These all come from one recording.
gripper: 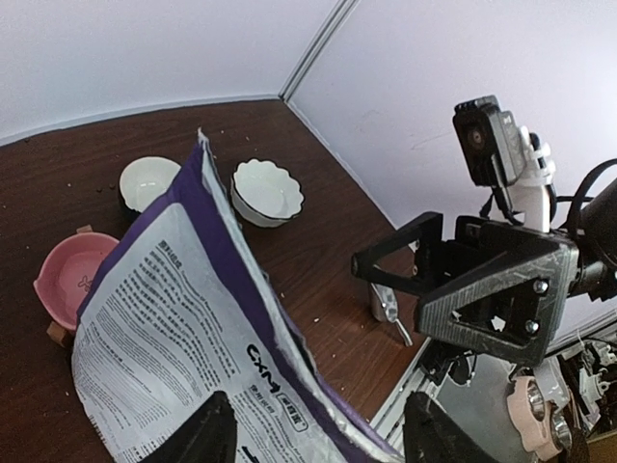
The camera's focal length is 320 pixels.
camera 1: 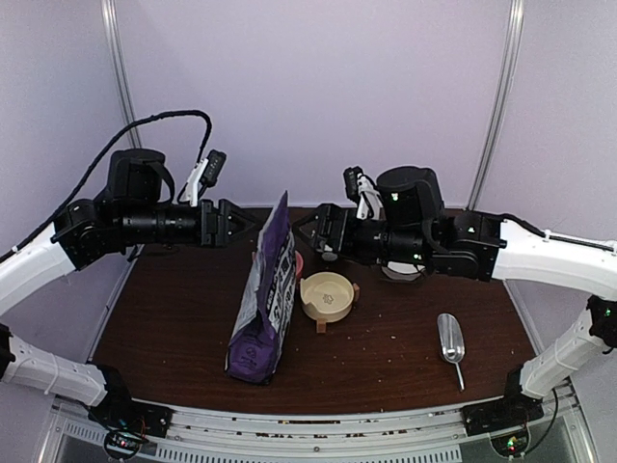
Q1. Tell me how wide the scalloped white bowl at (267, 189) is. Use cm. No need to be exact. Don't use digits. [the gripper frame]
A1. Thirteen centimetres

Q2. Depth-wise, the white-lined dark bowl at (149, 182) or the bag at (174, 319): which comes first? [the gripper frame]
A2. The bag

